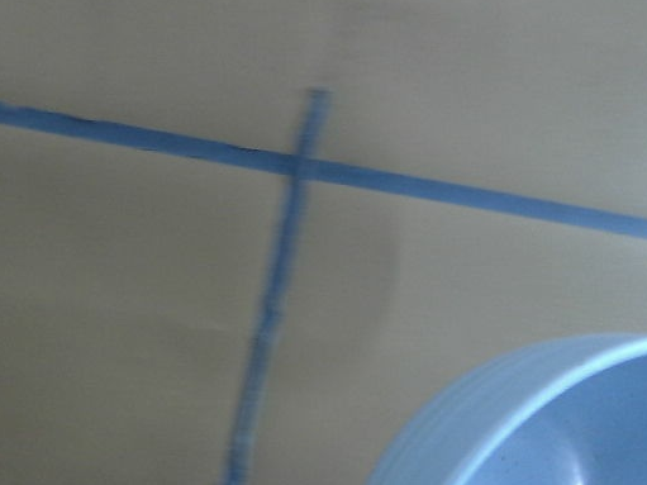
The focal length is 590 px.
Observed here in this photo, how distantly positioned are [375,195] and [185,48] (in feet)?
0.368

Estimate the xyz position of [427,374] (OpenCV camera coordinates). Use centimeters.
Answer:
(5.2, 6.6, 29.3)

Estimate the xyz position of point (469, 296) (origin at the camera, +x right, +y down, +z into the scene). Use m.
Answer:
(0.072, 0.027, 0.296)

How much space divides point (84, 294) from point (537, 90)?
24.1cm

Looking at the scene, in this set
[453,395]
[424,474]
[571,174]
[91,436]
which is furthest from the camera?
[571,174]

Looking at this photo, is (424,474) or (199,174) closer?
(424,474)

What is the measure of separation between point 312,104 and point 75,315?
14.8 cm

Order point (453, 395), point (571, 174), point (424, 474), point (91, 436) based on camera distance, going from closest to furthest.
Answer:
point (424, 474) < point (453, 395) < point (91, 436) < point (571, 174)

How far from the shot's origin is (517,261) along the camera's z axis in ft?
0.984

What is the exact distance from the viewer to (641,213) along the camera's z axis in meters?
0.311

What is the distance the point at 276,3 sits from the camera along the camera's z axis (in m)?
0.281

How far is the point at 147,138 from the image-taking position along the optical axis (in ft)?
0.893

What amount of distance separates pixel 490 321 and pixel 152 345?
6.54 inches

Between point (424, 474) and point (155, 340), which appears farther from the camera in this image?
point (155, 340)

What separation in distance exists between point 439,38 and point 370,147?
63 millimetres

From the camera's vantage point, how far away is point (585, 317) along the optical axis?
1.003 feet

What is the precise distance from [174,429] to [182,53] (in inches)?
6.93

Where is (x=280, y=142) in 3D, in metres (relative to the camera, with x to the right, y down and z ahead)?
(-0.021, -0.047, 0.282)

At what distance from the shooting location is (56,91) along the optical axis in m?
0.265

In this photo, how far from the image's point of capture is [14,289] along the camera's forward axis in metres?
0.261

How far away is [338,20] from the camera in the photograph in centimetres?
28.6

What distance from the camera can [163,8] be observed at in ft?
0.896

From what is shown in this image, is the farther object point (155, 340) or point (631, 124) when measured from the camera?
point (631, 124)
